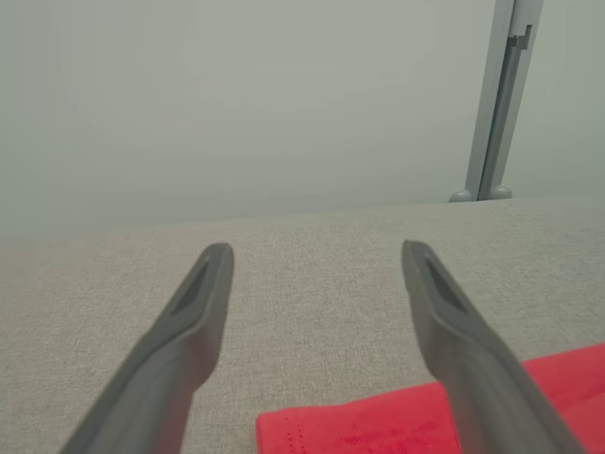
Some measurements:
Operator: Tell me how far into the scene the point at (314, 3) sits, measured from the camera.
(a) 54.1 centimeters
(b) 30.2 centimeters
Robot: a
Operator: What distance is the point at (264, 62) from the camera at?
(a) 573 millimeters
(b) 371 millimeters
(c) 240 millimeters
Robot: a
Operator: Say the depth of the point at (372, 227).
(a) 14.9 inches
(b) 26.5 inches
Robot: a
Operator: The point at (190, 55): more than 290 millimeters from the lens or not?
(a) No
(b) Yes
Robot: b
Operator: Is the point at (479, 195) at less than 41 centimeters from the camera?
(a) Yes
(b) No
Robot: b
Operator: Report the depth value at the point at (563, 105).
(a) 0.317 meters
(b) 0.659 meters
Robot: b
